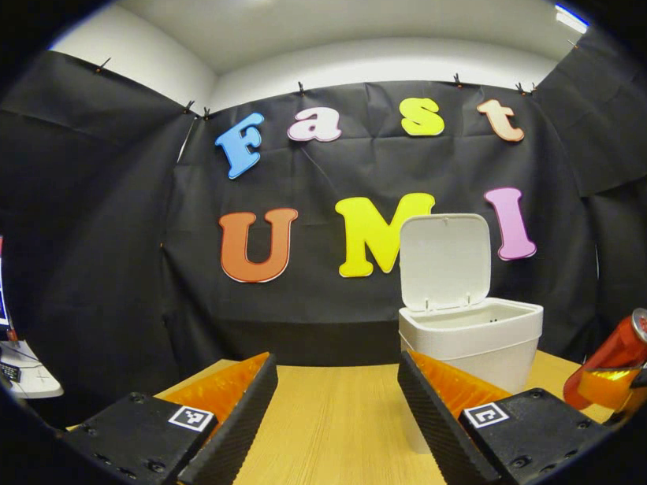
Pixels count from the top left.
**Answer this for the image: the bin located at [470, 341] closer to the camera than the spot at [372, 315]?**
Yep

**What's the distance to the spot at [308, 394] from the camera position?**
Approximately 0.466 meters

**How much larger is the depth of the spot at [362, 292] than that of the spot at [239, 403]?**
Approximately 0.628 meters

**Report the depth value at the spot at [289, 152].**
Approximately 0.912 meters

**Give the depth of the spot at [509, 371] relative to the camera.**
Approximately 0.211 meters

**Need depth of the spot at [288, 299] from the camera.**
Approximately 0.747 meters

